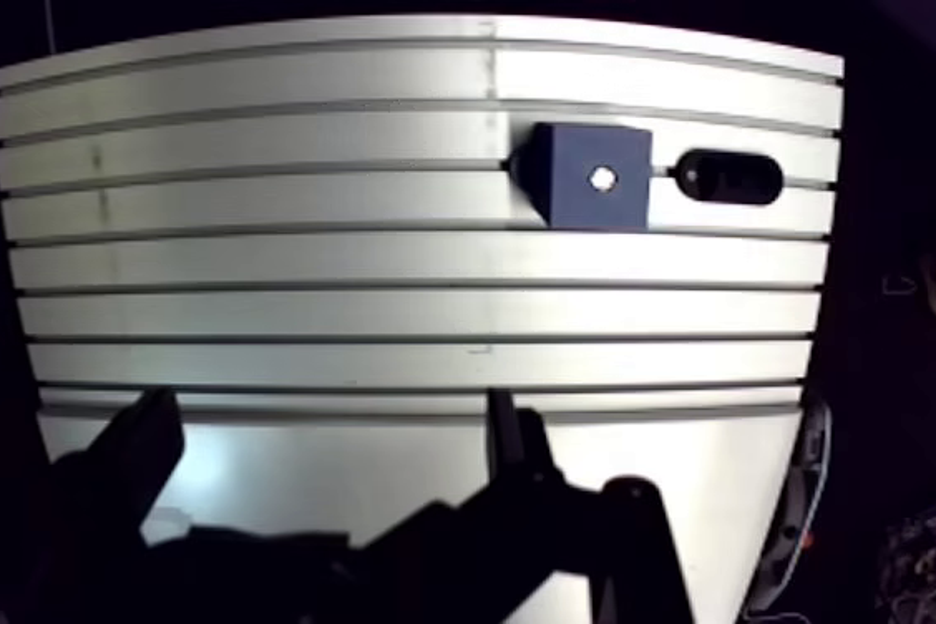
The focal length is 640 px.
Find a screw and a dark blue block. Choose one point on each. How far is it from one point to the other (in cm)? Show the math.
Screw: pixel (603, 178), depth: about 43.7 cm
Dark blue block: pixel (568, 150), depth: about 42.9 cm
Gap across the image: about 3.2 cm
Depth gap = 43.7 - 42.9 = 0.8 cm
Total distance = sqrt(gap across the image^2 + depth gap^2) = sqrt(3.2^2 + 0.8^2) = 3.3 cm
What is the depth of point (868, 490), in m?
1.804
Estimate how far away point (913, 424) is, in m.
1.723
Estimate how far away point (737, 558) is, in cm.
64.2
